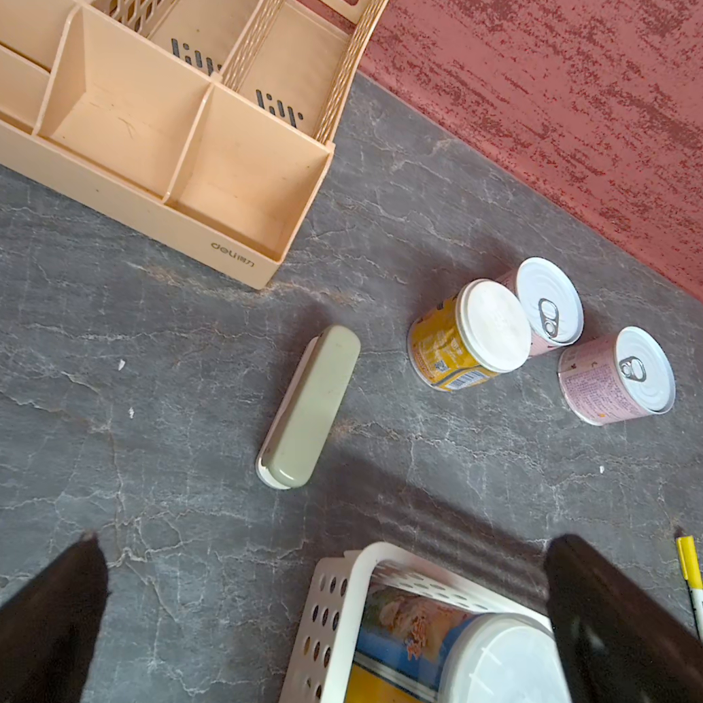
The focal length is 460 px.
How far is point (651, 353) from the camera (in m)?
0.426
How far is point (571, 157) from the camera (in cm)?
54.2
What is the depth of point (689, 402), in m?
0.526
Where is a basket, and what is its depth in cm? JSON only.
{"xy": [83, 90], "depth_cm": 30.5}
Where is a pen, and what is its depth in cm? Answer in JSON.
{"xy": [681, 540], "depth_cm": 43.3}
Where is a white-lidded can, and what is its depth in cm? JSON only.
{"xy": [613, 373], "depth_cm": 40.1}
